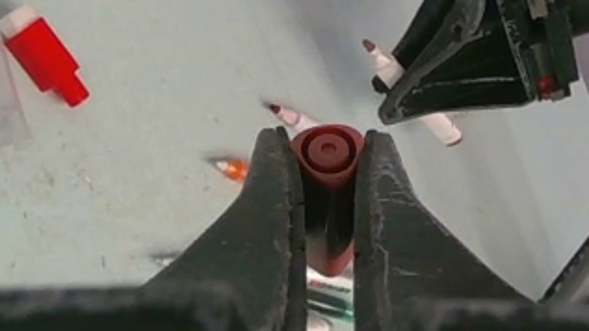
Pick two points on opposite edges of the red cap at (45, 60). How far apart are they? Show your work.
True span: about 4.0 cm
Opposite edges: (10, 14), (79, 104)
Apparent span = sqrt((79 - 10)^2 + (104 - 14)^2) = 113 px
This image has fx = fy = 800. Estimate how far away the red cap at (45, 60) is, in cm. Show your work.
Depth = focal length * true span / apparent span = 800 * 4.0 / 113 = 28.3 cm
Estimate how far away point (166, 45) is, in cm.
34.8
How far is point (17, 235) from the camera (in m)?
0.267
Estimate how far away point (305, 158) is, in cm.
12.9
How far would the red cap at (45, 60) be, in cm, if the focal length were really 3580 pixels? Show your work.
Depth = focal length * true span / apparent span = 3580 * 4.0 / 113 = 126.7 cm
